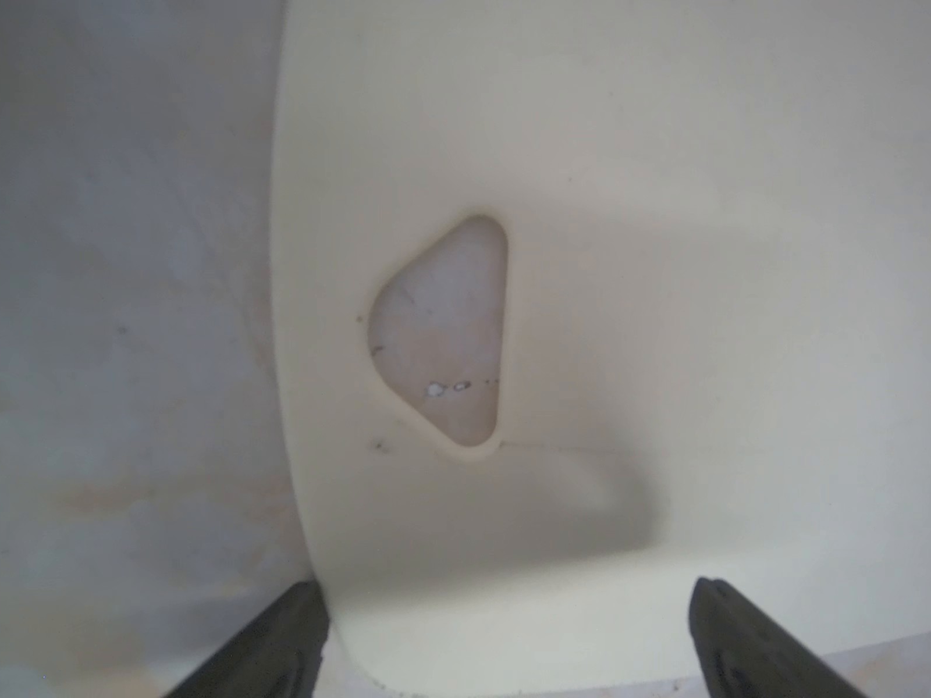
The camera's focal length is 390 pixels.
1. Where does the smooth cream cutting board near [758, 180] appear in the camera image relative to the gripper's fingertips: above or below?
Above
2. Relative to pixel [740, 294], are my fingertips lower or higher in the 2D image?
Lower
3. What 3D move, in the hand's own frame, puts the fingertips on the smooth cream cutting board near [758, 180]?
Right: 5.8 cm, up: 8.2 cm, forward: 3.0 cm
